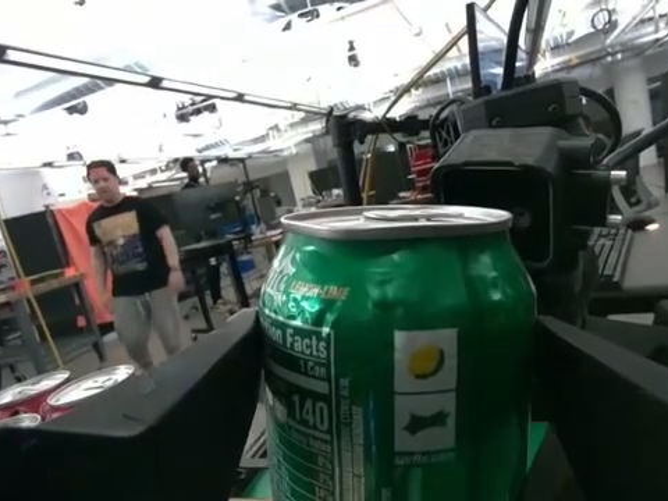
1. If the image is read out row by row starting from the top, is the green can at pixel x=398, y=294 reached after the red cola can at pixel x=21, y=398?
no
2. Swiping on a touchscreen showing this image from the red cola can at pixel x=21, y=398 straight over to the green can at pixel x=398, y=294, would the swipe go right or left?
right
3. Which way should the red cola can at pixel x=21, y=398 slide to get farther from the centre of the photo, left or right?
left
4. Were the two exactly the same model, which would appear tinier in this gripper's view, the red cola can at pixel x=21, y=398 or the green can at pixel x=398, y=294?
the red cola can
